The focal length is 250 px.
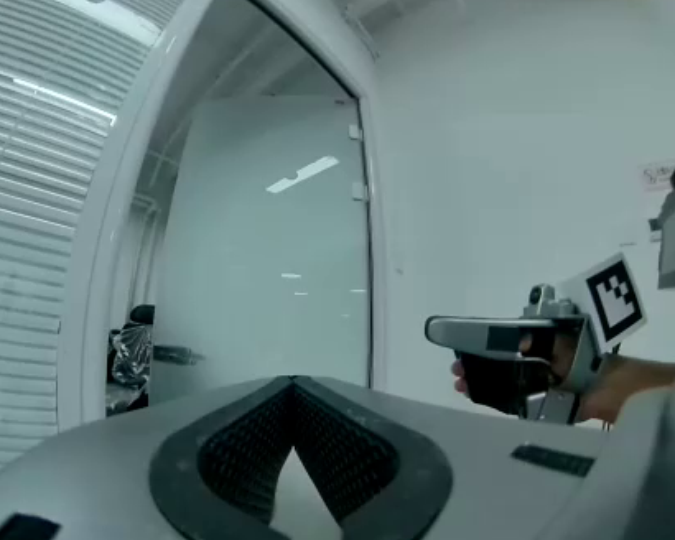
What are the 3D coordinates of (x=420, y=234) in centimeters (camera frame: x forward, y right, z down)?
(117.0, 39.2, -16.3)

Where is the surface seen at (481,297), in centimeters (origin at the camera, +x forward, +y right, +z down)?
(99.3, 59.4, 11.2)

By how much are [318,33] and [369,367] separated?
1.408 metres

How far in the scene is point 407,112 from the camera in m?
1.279

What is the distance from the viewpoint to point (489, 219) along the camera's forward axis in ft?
3.314

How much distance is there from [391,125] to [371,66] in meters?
0.489

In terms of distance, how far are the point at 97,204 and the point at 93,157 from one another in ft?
0.254

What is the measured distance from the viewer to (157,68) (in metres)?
0.295

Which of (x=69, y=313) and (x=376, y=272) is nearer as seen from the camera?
(x=69, y=313)

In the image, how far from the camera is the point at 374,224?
1.025 metres

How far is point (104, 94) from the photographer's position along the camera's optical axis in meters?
0.229

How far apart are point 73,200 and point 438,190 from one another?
4.215ft

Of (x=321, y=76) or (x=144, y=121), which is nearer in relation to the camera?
(x=144, y=121)

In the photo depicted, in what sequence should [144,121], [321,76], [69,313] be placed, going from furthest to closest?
[321,76] → [144,121] → [69,313]

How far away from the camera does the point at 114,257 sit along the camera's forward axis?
0.817ft

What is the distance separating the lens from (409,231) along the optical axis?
1.201 metres

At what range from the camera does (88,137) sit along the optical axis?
21.7cm
